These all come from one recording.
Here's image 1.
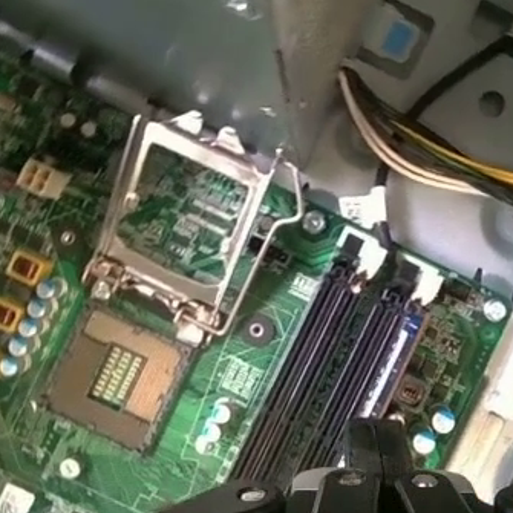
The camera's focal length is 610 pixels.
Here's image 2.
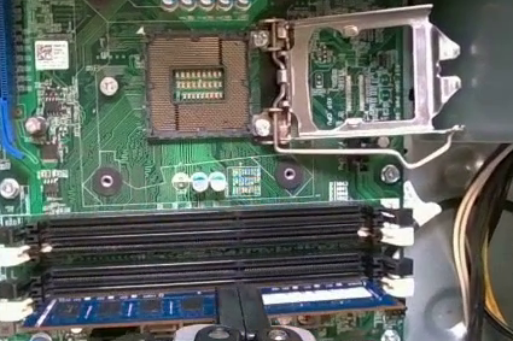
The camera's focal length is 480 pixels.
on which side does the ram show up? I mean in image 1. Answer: Right.
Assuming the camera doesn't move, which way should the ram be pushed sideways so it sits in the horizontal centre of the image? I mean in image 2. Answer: Right.
